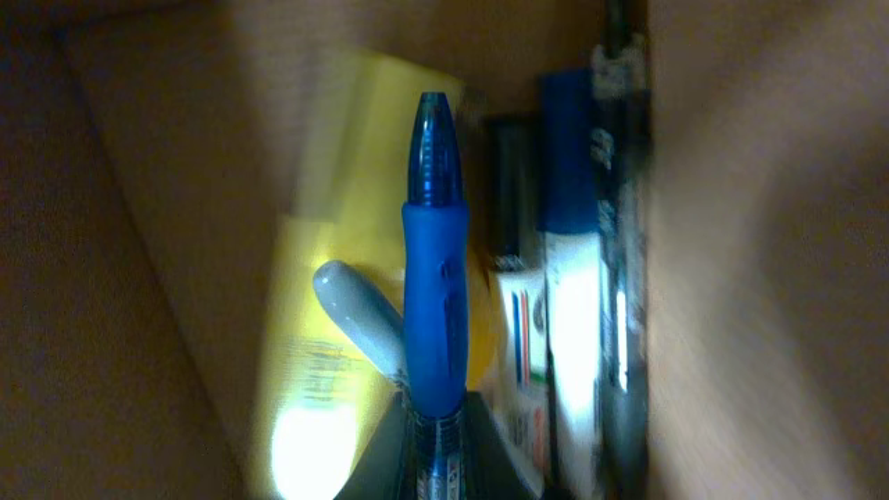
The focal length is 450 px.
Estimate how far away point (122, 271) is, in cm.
11.4
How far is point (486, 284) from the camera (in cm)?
11.6
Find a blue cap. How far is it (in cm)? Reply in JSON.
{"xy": [570, 215], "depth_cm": 10.9}
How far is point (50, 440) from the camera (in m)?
0.09
